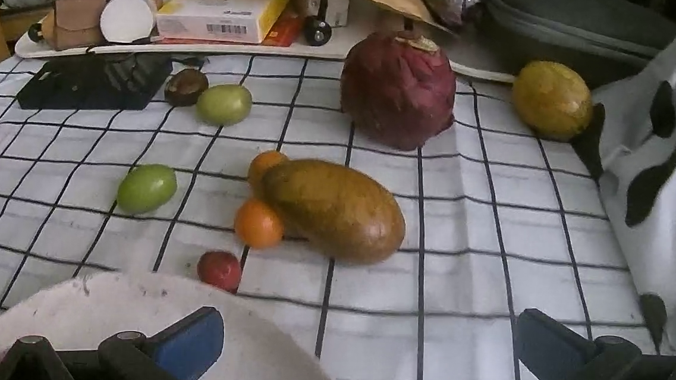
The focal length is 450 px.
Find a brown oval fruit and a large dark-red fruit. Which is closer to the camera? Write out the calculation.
Brown oval fruit: pixel (338, 219), depth ~ 20.8 cm
Large dark-red fruit: pixel (399, 91), depth ~ 25.5 cm
Comparison: 20.8 < 25.5
Answer: brown oval fruit
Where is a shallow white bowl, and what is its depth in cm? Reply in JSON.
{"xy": [270, 349], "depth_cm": 16.6}
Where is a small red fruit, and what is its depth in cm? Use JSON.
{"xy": [219, 269], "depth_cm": 20.4}
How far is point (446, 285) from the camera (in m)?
0.224
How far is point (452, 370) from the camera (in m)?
0.192
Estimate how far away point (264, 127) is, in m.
0.303
